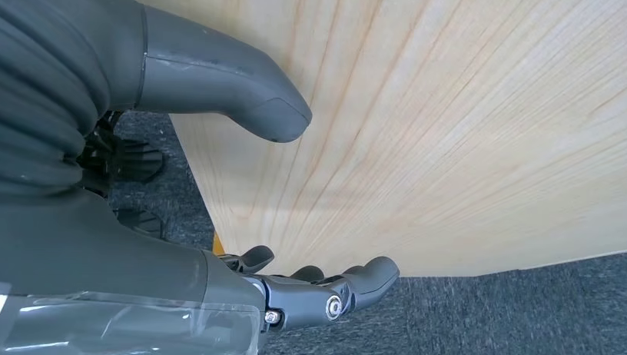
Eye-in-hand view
<question>Is the spot at pixel (494, 320) nearer than 20 centimeters to the camera or not?</question>
<answer>No.</answer>
<question>Work out how far the spot at pixel (589, 320) is from the camera's viewpoint. [centimetres] Roughly is fine.</question>
<answer>59</answer>
<question>Could you estimate how far the spot at pixel (161, 134) is from the camera, in centimetres? Roughly is fine.</question>
<answer>58</answer>
